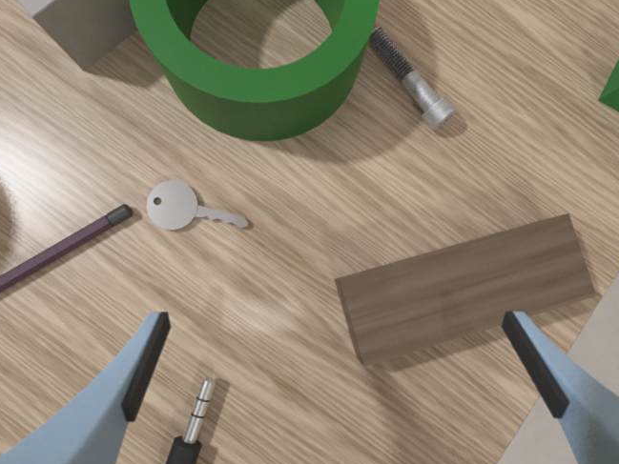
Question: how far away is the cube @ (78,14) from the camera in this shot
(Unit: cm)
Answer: The cube @ (78,14) is at a depth of 19.2 centimetres.

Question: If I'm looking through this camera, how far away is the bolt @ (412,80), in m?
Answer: From where the picture was taken, the bolt @ (412,80) is about 0.218 metres away.

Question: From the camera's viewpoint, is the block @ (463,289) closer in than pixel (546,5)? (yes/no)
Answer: Yes.

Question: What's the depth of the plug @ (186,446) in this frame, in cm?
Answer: From where the picture was taken, the plug @ (186,446) is about 19.2 centimetres away.

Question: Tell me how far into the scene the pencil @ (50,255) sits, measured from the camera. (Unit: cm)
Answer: From the lens, the pencil @ (50,255) is about 20.4 centimetres away.

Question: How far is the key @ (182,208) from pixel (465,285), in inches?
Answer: Taking depth into account, the key @ (182,208) and pixel (465,285) are 5.5 inches apart.

